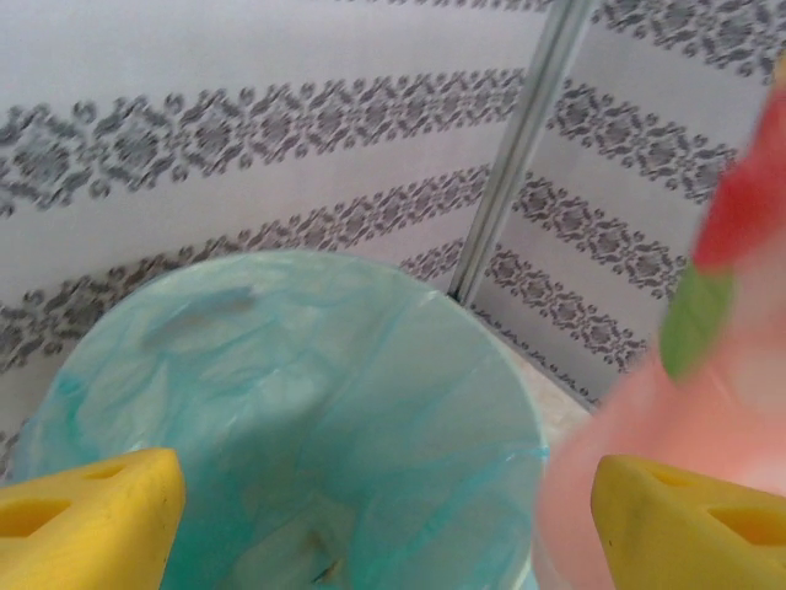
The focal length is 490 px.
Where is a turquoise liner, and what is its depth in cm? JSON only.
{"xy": [308, 368], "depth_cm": 41.2}
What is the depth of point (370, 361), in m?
0.390
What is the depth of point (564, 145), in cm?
66.6
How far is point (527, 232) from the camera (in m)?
0.755
